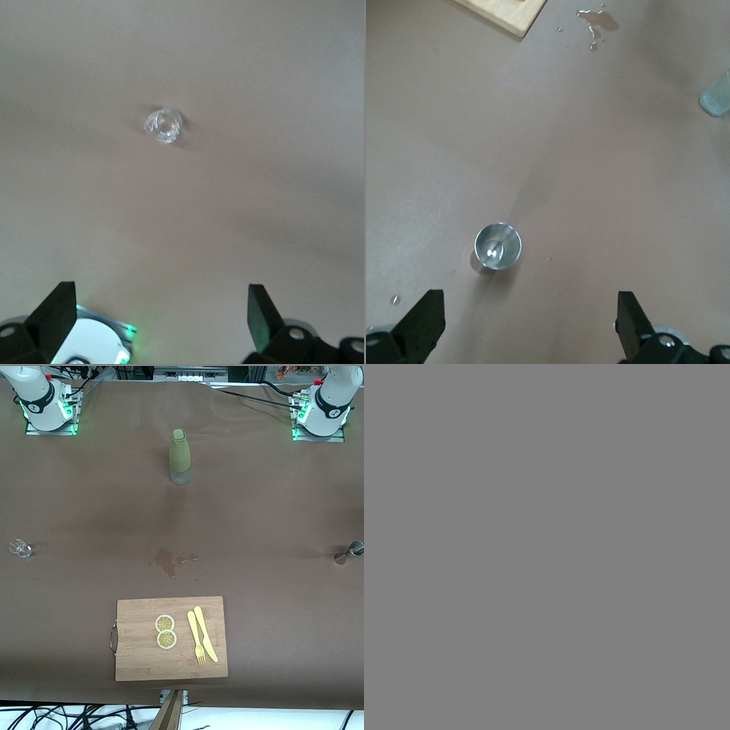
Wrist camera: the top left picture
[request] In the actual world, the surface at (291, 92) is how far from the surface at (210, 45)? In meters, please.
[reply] 0.139 meters
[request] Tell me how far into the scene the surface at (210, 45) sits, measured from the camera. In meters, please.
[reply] 0.428 meters
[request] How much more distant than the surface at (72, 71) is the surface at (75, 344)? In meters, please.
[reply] 0.141 meters
